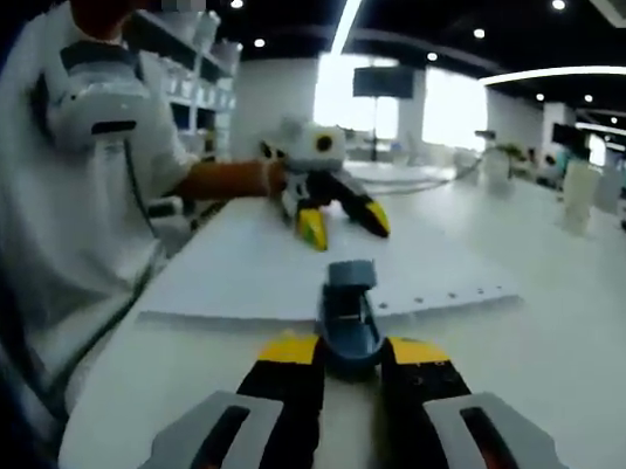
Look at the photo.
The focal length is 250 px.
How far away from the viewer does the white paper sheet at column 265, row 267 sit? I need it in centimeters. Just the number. 21.7
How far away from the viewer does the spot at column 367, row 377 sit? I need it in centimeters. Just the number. 10.9
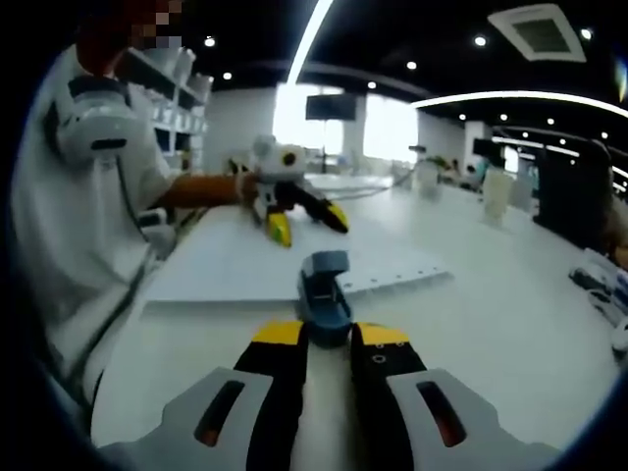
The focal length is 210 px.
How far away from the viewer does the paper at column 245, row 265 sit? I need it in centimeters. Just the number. 19.7
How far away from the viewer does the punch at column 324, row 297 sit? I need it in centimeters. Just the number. 12.8
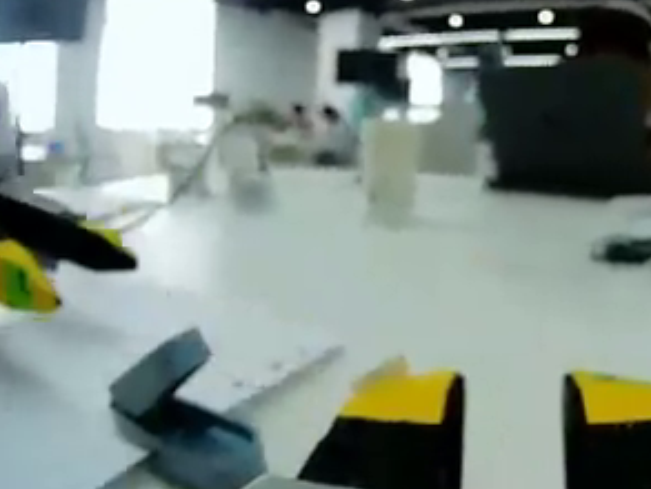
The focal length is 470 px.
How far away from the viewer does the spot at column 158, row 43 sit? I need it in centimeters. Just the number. 501.6
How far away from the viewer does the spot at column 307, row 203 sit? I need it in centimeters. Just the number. 76.4
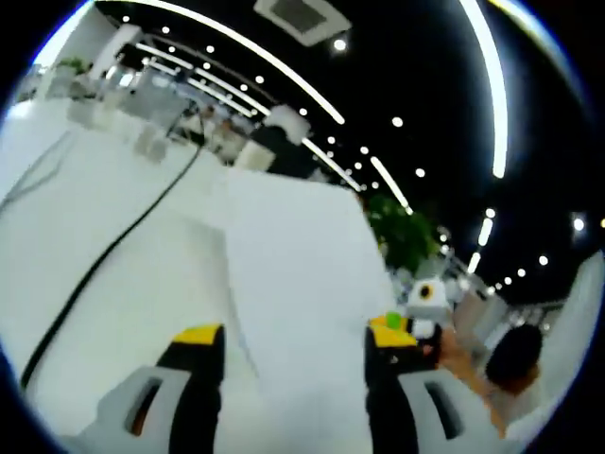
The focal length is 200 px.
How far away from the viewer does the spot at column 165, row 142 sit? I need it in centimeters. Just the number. 30.2
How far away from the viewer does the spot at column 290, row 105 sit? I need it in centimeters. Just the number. 502.9
